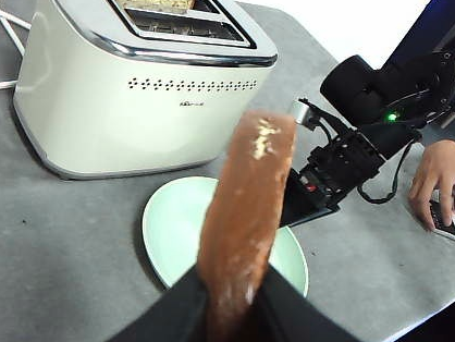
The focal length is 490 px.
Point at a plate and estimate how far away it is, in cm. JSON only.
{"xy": [175, 209], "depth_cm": 56.1}
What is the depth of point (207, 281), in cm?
10.8
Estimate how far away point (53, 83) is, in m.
0.47
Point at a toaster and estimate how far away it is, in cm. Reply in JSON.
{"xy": [130, 89], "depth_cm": 45.3}
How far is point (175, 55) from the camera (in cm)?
45.2
